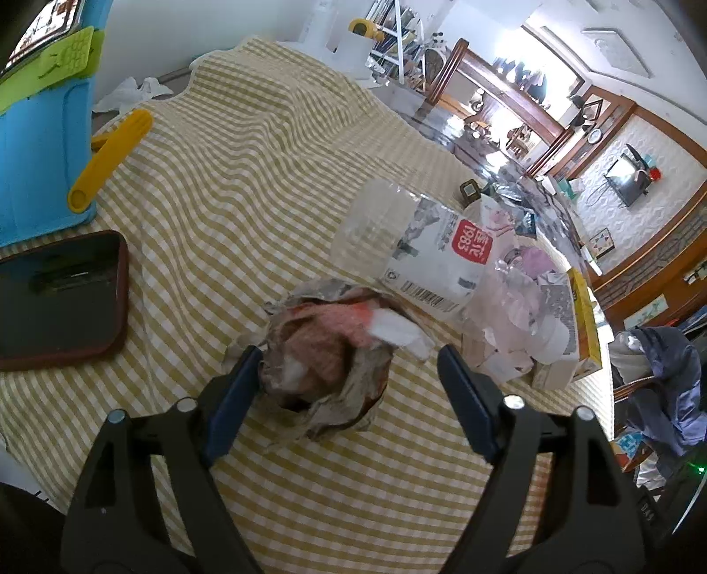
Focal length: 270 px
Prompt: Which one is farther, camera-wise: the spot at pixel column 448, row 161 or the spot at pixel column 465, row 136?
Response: the spot at pixel column 465, row 136

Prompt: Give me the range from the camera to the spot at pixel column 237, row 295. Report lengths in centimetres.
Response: 14.4 centimetres

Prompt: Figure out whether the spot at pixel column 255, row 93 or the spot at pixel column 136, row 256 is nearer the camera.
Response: the spot at pixel column 136, row 256

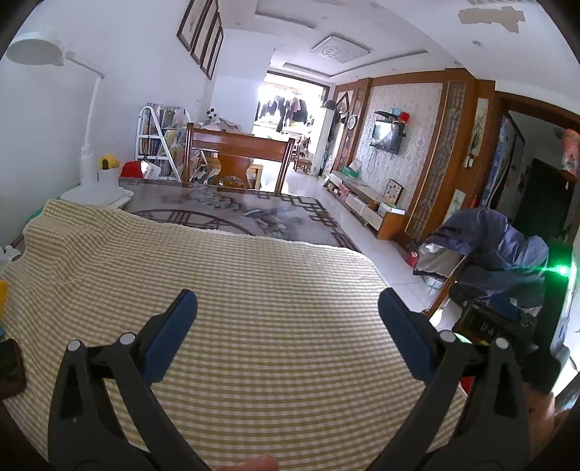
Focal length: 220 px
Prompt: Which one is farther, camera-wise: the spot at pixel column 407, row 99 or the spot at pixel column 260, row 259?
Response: the spot at pixel column 407, row 99

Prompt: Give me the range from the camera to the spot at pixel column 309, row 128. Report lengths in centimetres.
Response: 504.7 centimetres

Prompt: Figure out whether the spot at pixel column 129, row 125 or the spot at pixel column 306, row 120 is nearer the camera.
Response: the spot at pixel column 129, row 125

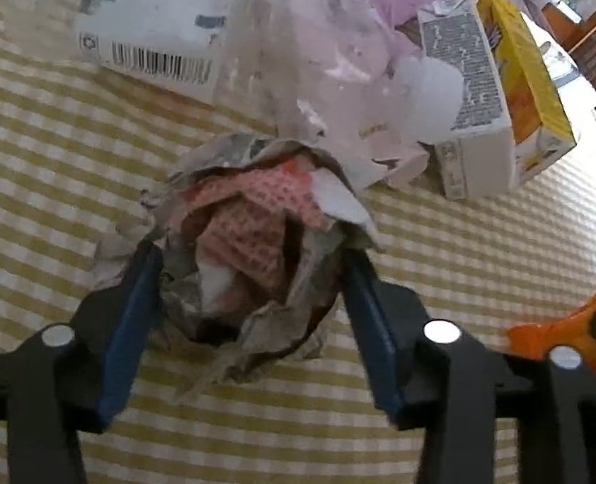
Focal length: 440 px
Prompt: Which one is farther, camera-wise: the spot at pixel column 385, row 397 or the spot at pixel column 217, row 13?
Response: the spot at pixel column 217, row 13

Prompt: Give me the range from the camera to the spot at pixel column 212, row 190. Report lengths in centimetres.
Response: 10.2 centimetres

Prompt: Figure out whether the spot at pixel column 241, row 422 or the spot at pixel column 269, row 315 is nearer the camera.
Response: the spot at pixel column 269, row 315

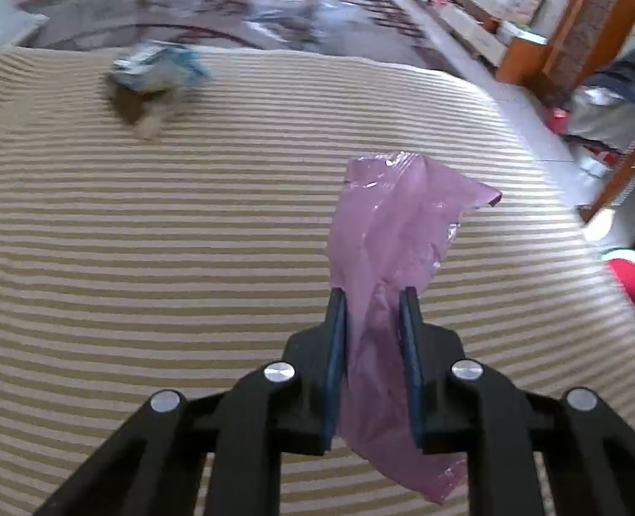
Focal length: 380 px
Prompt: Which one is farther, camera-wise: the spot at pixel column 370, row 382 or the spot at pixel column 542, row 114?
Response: the spot at pixel column 542, row 114

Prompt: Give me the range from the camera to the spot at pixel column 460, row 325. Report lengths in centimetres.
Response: 21.6 centimetres

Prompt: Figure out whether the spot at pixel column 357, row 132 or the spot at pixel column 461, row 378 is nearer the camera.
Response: the spot at pixel column 461, row 378

